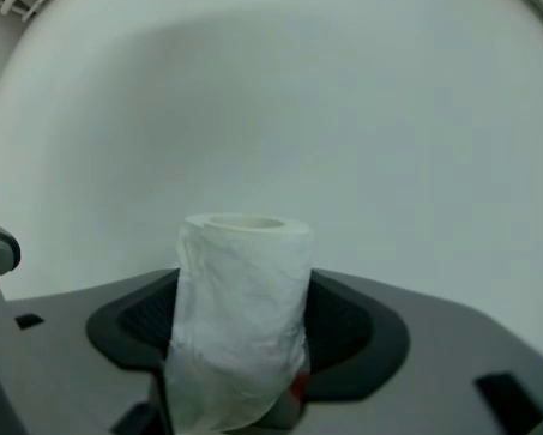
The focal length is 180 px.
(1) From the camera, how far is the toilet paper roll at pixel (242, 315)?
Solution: 6.9 centimetres.
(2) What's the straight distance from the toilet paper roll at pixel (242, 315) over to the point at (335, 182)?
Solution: 11.9 centimetres.
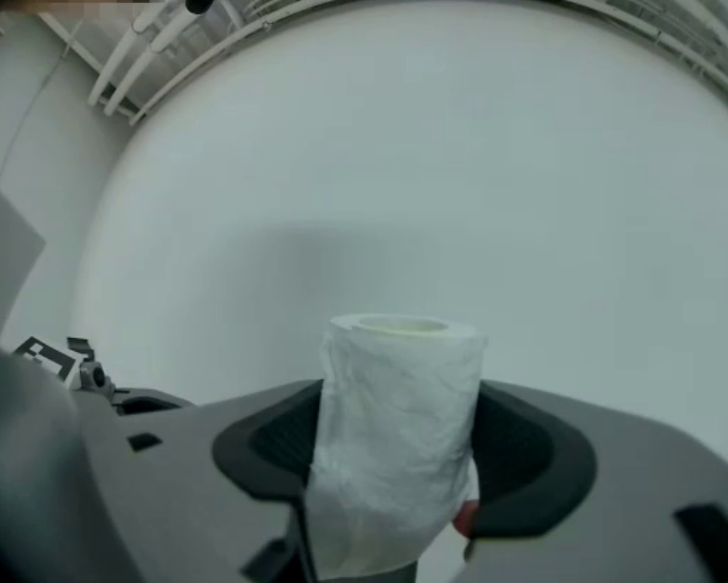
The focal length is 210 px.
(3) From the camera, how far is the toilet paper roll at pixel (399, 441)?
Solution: 6.5 centimetres.
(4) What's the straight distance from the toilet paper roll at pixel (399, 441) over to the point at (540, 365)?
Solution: 17.7 centimetres.
